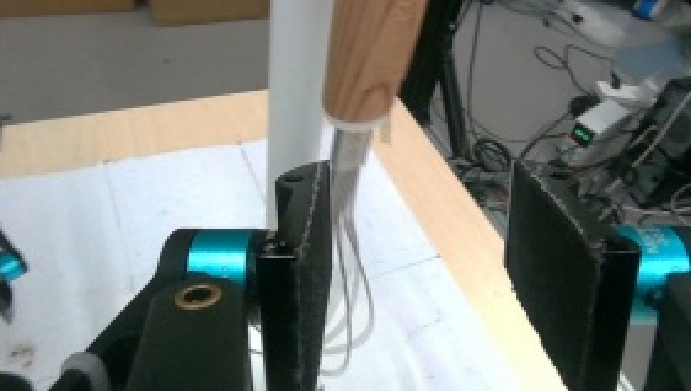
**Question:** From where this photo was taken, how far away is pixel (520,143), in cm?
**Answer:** approximately 166.1 cm

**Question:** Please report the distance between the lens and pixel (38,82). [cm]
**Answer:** approximately 150.5 cm

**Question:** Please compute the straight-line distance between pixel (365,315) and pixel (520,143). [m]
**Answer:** approximately 1.368 m

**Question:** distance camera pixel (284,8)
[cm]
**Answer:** approximately 14.3 cm

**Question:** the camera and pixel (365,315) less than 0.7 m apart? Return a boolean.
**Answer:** true

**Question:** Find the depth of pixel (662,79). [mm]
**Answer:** approximately 2027 mm

